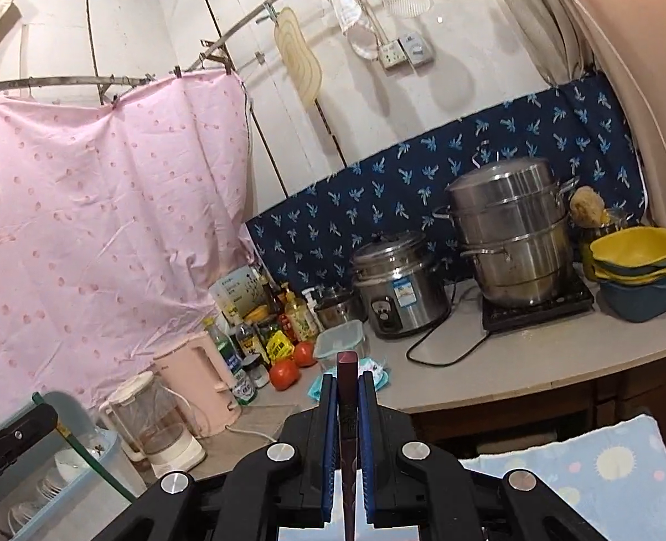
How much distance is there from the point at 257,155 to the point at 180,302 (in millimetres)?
704

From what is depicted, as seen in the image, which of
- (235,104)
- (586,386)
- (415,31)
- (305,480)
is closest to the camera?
(305,480)

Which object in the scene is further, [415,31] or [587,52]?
[415,31]

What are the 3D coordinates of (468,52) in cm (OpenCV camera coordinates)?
(45.3, -77.2, 95.3)

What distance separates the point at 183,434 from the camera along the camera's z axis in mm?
696

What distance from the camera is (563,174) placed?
861 millimetres

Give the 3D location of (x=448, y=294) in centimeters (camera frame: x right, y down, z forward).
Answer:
(38.5, 7.8, 109.7)

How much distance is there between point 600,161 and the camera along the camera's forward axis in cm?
73.6

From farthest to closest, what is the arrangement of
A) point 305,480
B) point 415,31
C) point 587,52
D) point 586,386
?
point 415,31, point 587,52, point 586,386, point 305,480

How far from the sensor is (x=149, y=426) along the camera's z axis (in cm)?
64.2

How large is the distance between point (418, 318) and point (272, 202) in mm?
822

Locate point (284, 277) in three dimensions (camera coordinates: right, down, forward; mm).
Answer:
(-200, 26, 1403)

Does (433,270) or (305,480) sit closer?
(305,480)

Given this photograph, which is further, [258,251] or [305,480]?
[258,251]

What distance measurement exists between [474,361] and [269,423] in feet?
1.583

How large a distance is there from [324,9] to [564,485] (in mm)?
1569

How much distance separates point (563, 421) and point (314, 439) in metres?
0.859

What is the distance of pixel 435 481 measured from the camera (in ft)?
0.196

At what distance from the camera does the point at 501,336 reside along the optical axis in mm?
718

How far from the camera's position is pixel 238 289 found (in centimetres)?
128.1

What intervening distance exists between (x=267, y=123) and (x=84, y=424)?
124.3cm

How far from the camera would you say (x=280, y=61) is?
1.211m

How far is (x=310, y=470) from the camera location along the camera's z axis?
2.79 inches
